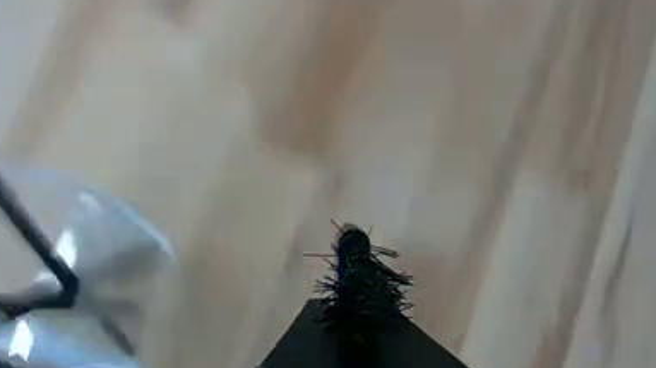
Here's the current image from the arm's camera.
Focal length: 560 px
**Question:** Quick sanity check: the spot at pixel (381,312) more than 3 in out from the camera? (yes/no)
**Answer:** yes

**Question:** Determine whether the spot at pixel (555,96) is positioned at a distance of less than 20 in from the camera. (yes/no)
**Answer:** yes

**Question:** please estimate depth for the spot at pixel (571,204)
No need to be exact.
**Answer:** about 10 in

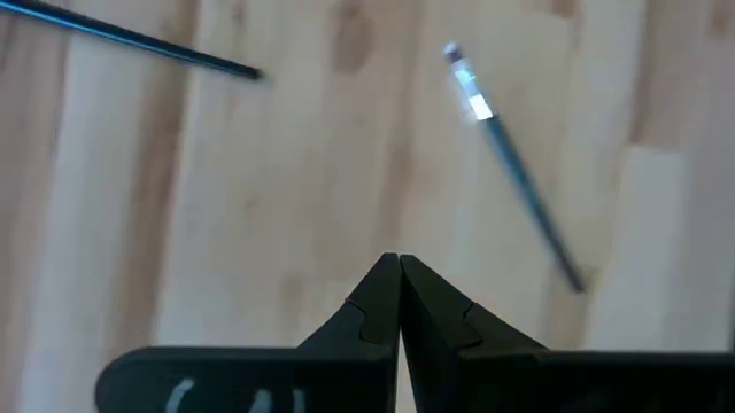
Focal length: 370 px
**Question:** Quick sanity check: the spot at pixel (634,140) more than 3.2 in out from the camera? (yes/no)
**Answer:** yes

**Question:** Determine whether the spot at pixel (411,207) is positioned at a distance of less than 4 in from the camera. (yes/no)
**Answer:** no

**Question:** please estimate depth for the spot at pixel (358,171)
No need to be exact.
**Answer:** about 7 in

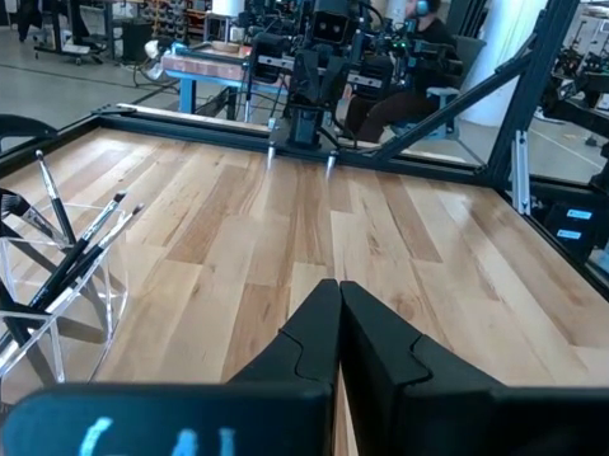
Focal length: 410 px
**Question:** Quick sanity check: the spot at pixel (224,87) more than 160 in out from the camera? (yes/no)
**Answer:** no

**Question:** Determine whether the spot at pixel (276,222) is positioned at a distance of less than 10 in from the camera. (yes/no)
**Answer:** no

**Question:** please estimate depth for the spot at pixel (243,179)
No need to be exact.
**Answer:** about 24 in

